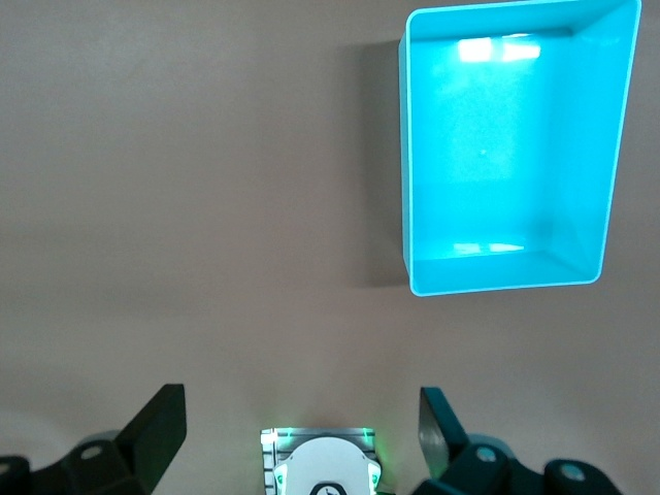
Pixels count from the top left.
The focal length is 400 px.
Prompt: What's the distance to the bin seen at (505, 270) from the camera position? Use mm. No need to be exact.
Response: 543 mm

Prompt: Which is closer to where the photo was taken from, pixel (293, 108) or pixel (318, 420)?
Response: pixel (293, 108)

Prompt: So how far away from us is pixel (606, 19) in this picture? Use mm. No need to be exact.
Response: 450 mm

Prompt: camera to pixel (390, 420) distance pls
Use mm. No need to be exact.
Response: 681 mm

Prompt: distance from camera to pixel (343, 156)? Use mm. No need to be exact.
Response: 545 mm

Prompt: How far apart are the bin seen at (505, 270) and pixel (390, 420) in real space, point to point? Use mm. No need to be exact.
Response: 328 mm

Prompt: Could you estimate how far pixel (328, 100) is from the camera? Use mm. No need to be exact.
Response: 523 mm

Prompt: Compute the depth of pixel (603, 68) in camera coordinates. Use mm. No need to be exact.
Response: 458 mm

